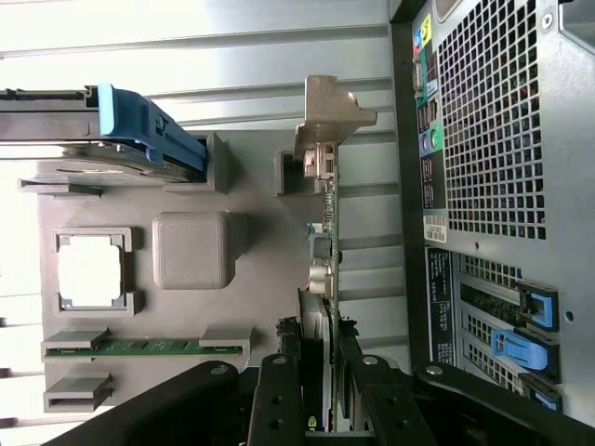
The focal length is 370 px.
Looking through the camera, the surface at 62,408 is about 253 mm away.
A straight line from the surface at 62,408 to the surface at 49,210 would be 142 mm long.
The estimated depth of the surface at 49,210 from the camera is 271 mm.
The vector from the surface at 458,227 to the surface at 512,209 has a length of 53 mm.
